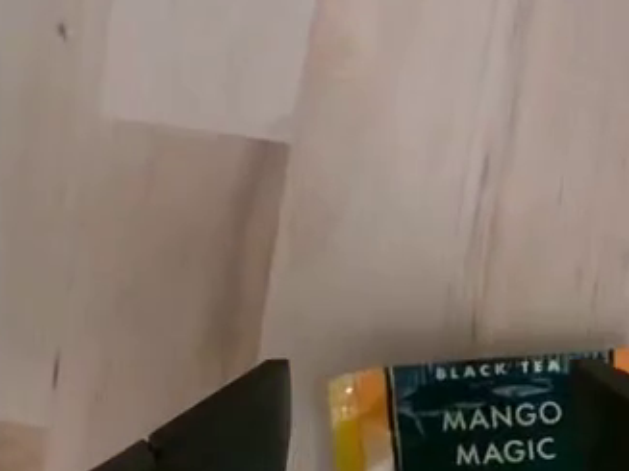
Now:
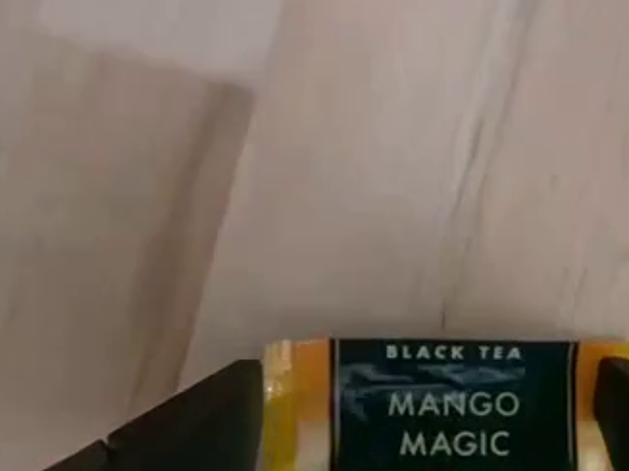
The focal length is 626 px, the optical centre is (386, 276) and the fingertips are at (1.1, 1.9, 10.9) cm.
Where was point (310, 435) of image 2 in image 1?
[376, 452]
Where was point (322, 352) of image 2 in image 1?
[379, 380]
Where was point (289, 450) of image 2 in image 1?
[359, 467]
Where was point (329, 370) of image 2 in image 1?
[387, 394]
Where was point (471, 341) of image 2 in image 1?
[511, 357]
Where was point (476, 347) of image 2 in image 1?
[517, 362]
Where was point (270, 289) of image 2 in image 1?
[319, 315]
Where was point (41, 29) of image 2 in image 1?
[105, 115]
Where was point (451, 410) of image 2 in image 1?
[499, 422]
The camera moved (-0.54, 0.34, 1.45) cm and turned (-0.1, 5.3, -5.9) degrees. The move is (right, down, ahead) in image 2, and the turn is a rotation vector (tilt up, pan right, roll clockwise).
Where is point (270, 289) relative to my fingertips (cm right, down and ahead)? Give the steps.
In image 1: (319, 315)
Lens distortion: small
Without the rotation = (319, 315) rotated by (0.1, -5.3, 5.9) degrees = (256, 304)
Disparity in y = 304 - 289 = 15 px
Pixels from centre = 304 - 276 = 28 px
Depth = (focal length * move down - pixels from centre * move ahead) / disparity = (626 * 0.34 - 28 * 1.45) / 15 = (212.84 - 40.6) / 15 = 172.24 / 15 = 11.5 cm
Right of the camera = (x - centre x) * depth / focal length = (270 - 386) * 11.5 / 626 = -2.1 cm
Down from the camera = (y - centre y) * depth / focal length = (289 - 276) * 11.5 / 626 = 0.2 cm
From the fingertips = (right, down, depth) - fingertips = (-2.1, 0.2, 11.5) - (1.1, 1.9, 10.9) = (-3.2, -1.7, 0.6) cm
If I closed now, would that point be between the fingertips? maybe
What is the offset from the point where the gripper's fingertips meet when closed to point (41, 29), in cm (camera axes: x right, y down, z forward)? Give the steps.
In image 1: (105, 115)
Lens distortion: small
Without the rotation = (105, 115) rotated by (0.1, -5.3, 5.9) degrees = (52, 74)
Disparity in y = 74 - 29 = 45 px
Pixels from centre = 74 - 276 = -202 px
Depth = (focal length * move down - pixels from centre * move ahead) / disparity = (626 * 0.34 - (-202) * 1.45) / 45 = (212.84 - (-292.9)) / 45 = 505.74 / 45 = 11.2 cm
Right of the camera: about -6.3 cm
Down from the camera: about -4.5 cm
From the fingertips = (right, down, depth) - fingertips = (-6.3, -4.5, 11.2) - (1.1, 1.9, 10.9) = (-7.4, -6.4, 0.3) cm
If I closed now, would that point be between the fingertips? no
